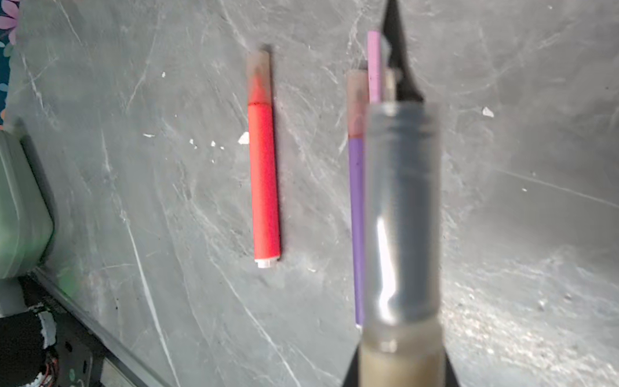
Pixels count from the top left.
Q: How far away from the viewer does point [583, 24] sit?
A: 14.2cm
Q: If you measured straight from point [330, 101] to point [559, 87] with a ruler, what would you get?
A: 13.2cm
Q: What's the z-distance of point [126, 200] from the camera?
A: 40.5cm
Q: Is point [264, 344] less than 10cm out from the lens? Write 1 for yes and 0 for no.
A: 0
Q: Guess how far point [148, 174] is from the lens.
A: 38.1cm
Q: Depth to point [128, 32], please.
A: 40.3cm
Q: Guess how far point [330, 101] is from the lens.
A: 24.0cm
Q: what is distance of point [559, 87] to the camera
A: 15.1cm
